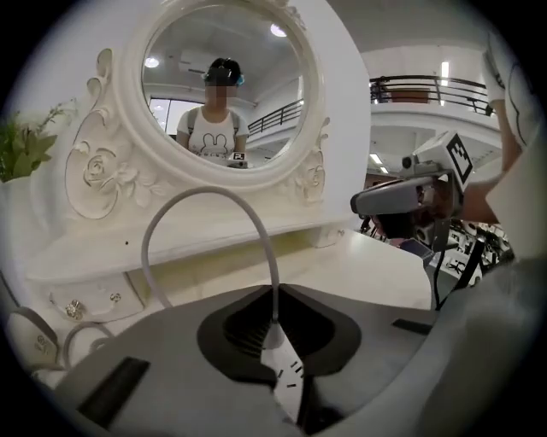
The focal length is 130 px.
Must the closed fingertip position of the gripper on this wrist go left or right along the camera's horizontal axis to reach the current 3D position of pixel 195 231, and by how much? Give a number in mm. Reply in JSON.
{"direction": "left", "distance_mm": 120}

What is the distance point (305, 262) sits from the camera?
284mm

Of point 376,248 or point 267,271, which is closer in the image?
point 267,271

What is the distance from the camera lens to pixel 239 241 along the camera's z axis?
6.87 inches

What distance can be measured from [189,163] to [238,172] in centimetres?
9.4

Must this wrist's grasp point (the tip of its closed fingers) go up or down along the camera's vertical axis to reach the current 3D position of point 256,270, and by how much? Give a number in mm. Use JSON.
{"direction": "down", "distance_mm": 49}

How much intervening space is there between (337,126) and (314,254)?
51.7 cm

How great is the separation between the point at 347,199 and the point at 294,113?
4651 mm

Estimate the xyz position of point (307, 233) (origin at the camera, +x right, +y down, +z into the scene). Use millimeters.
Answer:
(94, 43, 357)

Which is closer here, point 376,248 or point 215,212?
point 215,212

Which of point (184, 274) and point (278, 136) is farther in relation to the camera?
point (278, 136)

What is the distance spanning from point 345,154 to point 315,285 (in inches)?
23.42

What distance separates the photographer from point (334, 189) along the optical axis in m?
0.530

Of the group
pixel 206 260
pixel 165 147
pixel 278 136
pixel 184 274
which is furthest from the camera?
pixel 278 136

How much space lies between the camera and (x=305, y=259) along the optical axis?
29.7cm

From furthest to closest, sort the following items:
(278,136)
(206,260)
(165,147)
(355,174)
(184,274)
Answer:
(278,136) → (355,174) → (206,260) → (184,274) → (165,147)

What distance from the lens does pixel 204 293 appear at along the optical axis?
0.556 feet

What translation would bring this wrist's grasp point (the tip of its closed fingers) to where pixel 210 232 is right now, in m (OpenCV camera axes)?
(-0.097, -0.033, 0.060)

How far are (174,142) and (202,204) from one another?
0.398 ft

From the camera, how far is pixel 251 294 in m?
0.087

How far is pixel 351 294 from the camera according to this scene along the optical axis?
194 millimetres

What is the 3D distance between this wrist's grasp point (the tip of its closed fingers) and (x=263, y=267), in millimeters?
153

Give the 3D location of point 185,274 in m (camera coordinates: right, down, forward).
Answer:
(-0.160, 0.101, 0.194)

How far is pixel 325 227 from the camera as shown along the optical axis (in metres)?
0.327

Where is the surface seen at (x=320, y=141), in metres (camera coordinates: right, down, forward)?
(0.159, -0.262, 0.383)

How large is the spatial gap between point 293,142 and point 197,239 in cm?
35.4

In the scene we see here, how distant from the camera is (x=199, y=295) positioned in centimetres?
16.3
